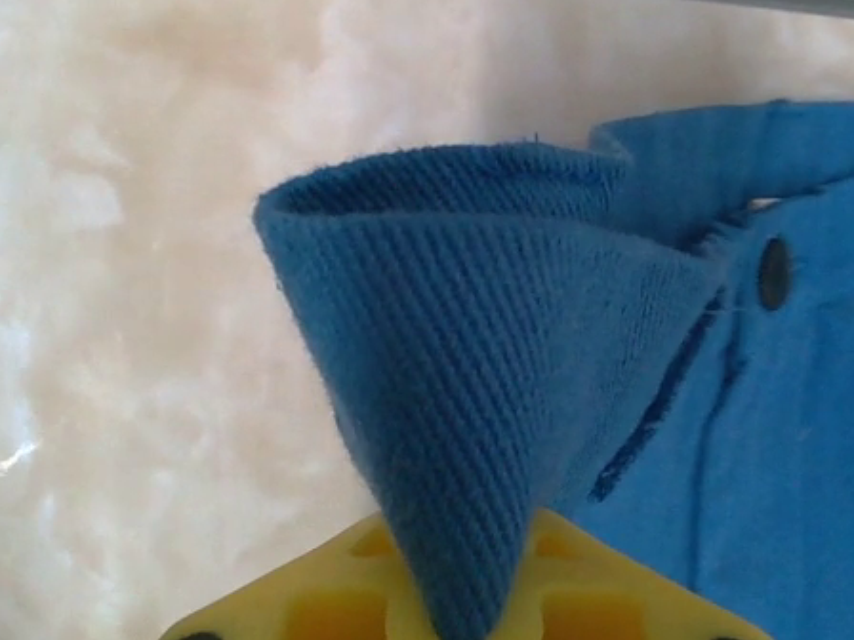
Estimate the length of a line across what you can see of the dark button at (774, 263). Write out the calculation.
Real span ≈ 2.2 cm
Endpoints: (774, 239), (774, 309)
Span in the image = 309 - 239 = 70 px
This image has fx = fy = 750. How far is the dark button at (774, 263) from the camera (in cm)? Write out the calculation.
Depth = focal length · real span / span in the image = 750 · 2.2 / 70 = 23.6 cm
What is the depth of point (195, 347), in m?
0.19
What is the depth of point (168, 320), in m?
0.19
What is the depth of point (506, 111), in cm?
21.3
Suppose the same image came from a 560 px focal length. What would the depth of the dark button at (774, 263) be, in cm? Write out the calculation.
Depth = focal length · real span / span in the image = 560 · 2.2 / 70 = 17.6 cm
